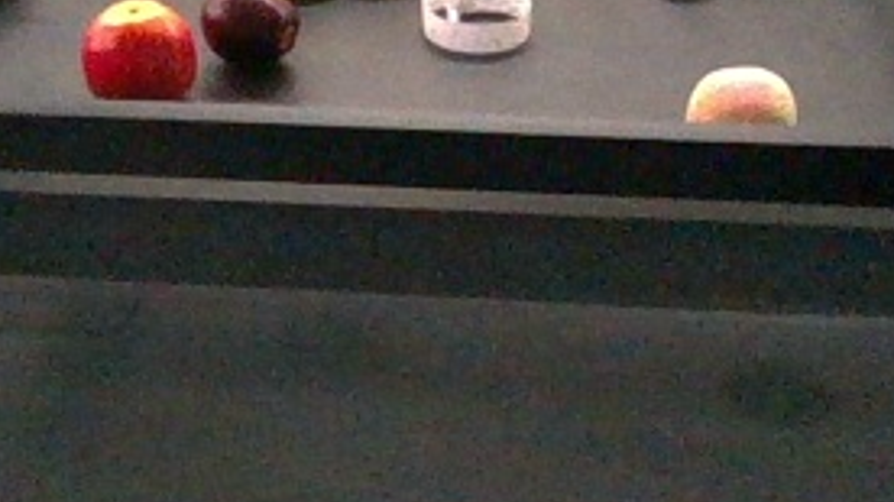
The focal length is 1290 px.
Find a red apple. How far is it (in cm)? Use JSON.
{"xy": [140, 50], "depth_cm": 103.0}
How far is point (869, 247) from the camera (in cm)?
78.1
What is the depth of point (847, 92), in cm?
105.1
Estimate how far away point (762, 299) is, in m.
0.803
